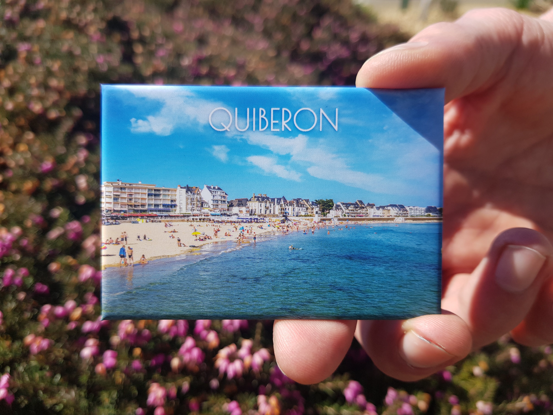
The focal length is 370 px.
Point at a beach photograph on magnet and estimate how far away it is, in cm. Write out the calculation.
Position in the image: (272, 201)
Edge pixels: (103, 201), (441, 204)
Size in the image = √((441 - 103)² + (204 - 201)²) = 338 px
Physical size ≈ 7.8 cm
Distance = focal length · physical size / size in the image = 370 · 7.8 / 338 = 8.5 cm
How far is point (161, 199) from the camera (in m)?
0.085
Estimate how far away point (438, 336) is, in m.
0.090
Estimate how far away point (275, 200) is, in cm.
8.6
